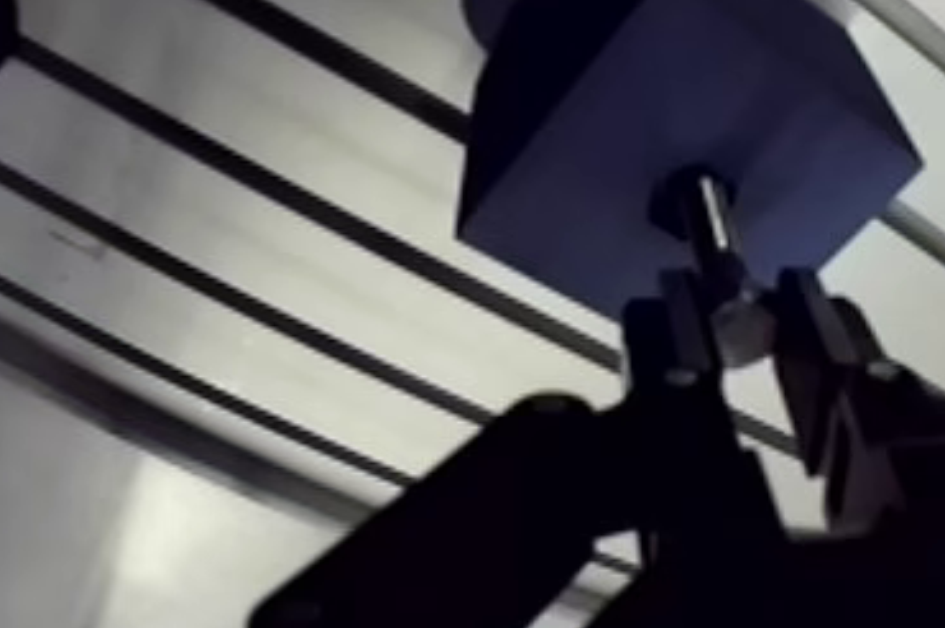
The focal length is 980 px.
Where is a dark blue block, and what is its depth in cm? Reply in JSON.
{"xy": [667, 62], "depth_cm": 18.9}
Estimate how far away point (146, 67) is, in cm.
26.5
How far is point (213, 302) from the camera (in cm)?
31.7
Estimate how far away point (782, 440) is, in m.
0.363
